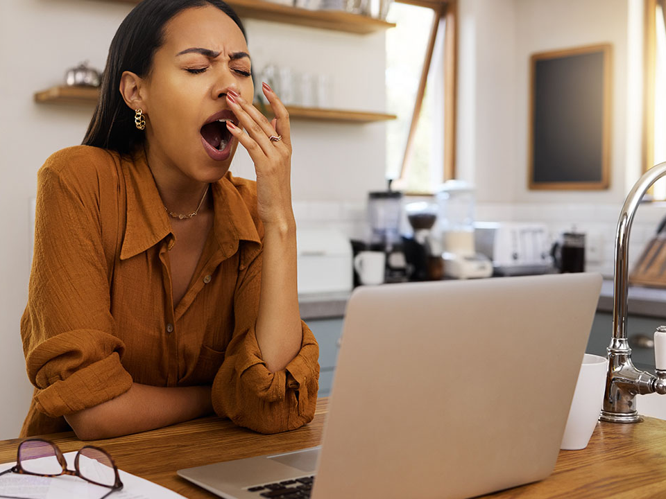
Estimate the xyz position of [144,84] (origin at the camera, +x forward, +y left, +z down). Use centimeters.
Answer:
(140, 33, -29)

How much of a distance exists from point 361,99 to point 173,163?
7.56 feet

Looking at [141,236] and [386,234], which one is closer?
[141,236]

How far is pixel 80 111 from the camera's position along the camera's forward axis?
2.91 meters

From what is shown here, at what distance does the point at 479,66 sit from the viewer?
426 cm

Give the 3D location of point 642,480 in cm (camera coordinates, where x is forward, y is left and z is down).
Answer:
(98, -37, 28)

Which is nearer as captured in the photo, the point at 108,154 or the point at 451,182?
the point at 108,154

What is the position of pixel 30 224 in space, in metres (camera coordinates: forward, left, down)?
(2.78, 1.07, -0.09)

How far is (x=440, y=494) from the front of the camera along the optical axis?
836 millimetres

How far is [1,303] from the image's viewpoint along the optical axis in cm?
277

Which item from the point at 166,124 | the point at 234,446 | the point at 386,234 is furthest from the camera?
the point at 386,234

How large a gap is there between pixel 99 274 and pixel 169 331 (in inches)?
8.0

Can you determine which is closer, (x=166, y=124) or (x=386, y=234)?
(x=166, y=124)

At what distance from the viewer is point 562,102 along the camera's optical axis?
13.7ft

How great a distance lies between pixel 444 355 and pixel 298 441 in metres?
0.44

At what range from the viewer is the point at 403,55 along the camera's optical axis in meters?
4.30

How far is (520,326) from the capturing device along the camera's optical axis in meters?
0.82

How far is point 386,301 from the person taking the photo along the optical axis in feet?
2.31

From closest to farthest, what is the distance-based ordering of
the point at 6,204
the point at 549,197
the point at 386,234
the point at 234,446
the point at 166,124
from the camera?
the point at 234,446, the point at 166,124, the point at 6,204, the point at 386,234, the point at 549,197

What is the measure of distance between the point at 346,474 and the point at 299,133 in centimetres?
284

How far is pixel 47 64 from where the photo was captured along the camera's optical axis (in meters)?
2.82

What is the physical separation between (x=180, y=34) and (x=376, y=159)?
7.94ft

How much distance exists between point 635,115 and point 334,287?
1805 mm
